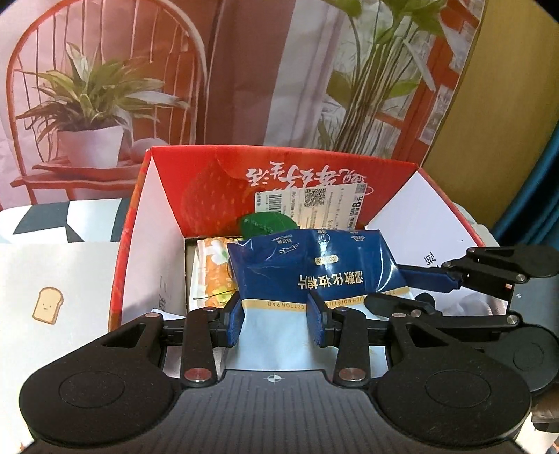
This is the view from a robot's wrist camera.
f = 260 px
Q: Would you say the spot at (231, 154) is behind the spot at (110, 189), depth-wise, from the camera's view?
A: No
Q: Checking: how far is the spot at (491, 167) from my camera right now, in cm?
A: Somewhere near 45.2 cm.
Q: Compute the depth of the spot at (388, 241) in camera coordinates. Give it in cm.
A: It's 29.3 cm away.
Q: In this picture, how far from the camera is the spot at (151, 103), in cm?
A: 33.7 cm.
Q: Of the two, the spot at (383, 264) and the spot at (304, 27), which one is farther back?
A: It would be the spot at (304, 27).
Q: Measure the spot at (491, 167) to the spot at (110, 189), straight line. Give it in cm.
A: Best guess: 84.5 cm.
